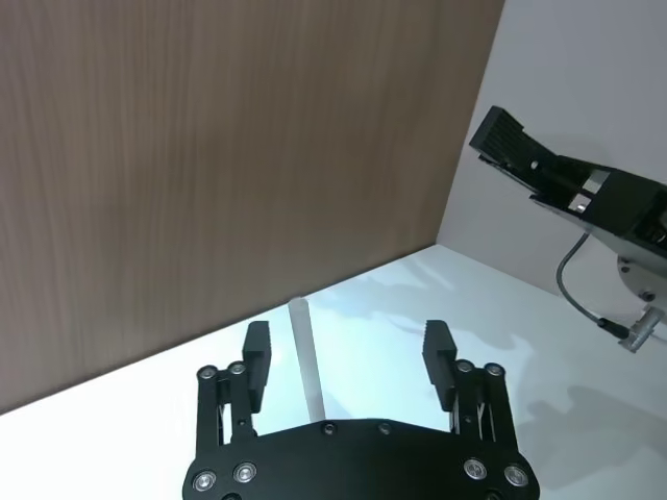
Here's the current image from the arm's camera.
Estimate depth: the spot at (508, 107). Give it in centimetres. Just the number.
69

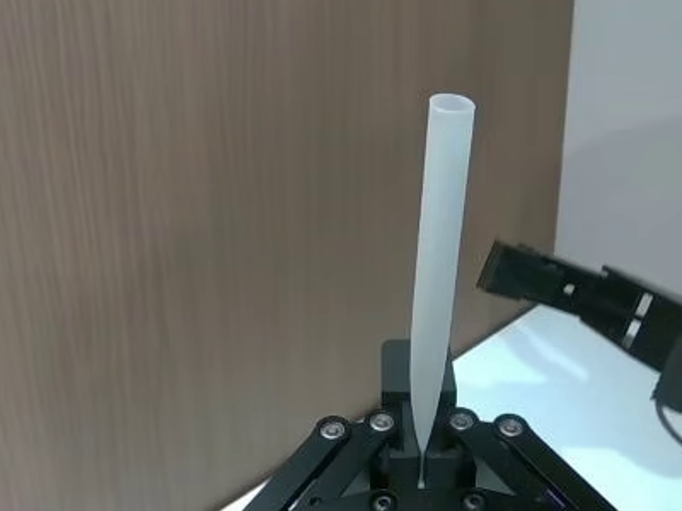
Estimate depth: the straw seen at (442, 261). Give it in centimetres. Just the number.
15

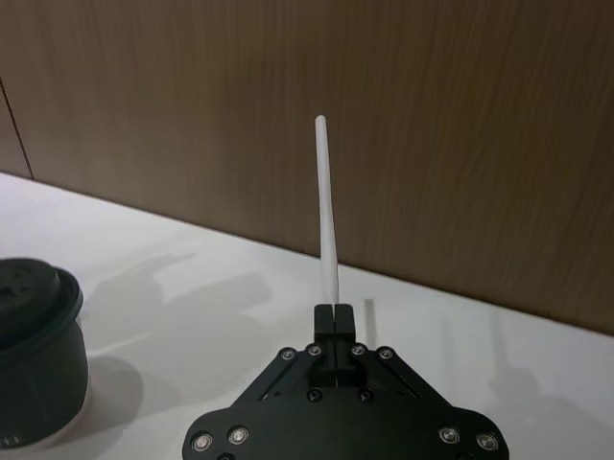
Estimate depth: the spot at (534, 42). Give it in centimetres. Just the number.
28

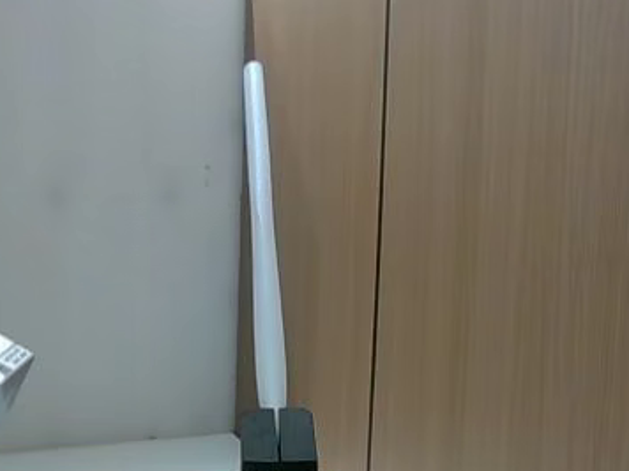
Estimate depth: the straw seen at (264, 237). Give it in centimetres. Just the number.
19

